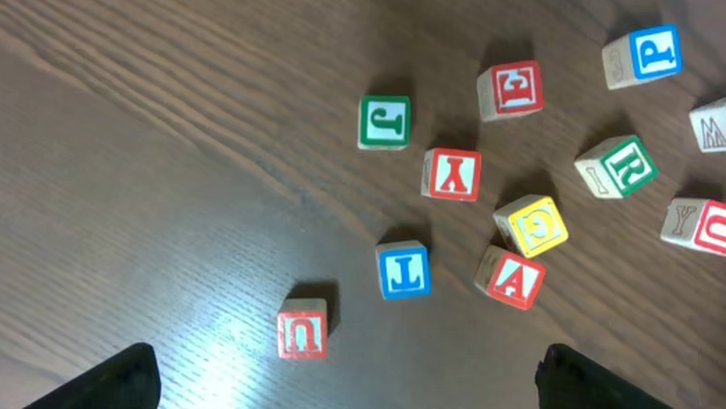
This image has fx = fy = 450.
What's the depth to the spot at (198,143)? Answer: Around 30.1 centimeters
Report the point-to-point distance between the spot at (424,45) and the spot at (392,88). Answer: Around 3.6 centimeters
depth from camera for the spot at (227,270) Answer: Around 30.6 centimeters
How far away from the viewer does the spot at (558,205) sit? Answer: Around 31.5 centimeters
How far does the spot at (424,45) lie from the point of view of this shot? Answer: Around 30.5 centimeters
Tell me the distance from the viewpoint to the spot at (641,351). Answer: Around 32.4 centimeters
I'd like the distance from the camera to the spot at (392,88). Answer: Around 30.5 centimeters
